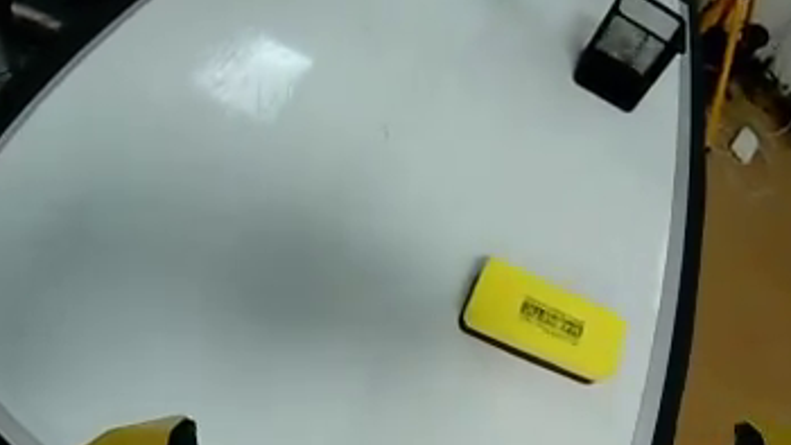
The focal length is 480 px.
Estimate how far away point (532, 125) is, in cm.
41.7
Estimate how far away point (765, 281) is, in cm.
152.4
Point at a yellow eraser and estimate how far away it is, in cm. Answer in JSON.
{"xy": [516, 312], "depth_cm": 29.8}
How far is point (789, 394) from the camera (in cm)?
132.2
